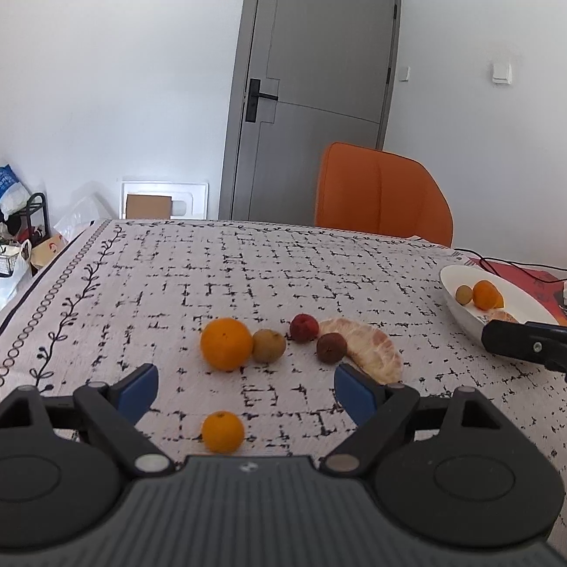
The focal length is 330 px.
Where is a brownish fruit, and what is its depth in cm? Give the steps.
Pixel: (269, 343)
Opposite edges: (268, 363), (270, 329)
Apparent span = √((270 - 268)² + (363 - 329)²) = 34 px
Physical span ≈ 2.6 cm
Distance from the camera = focal length × physical span / apparent span = 330 × 2.6 / 34 = 25.2 cm
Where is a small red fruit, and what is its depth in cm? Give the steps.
Pixel: (303, 327)
Opposite edges: (289, 328), (319, 328)
Apparent span = 319 - 289 = 30 px
Physical span ≈ 2.5 cm
Distance from the camera = focal length × physical span / apparent span = 330 × 2.5 / 30 = 27.5 cm
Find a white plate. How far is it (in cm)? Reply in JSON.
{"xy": [518, 304], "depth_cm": 35.8}
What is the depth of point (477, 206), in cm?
100.2
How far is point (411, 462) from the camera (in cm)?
5.5
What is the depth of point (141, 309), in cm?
28.9
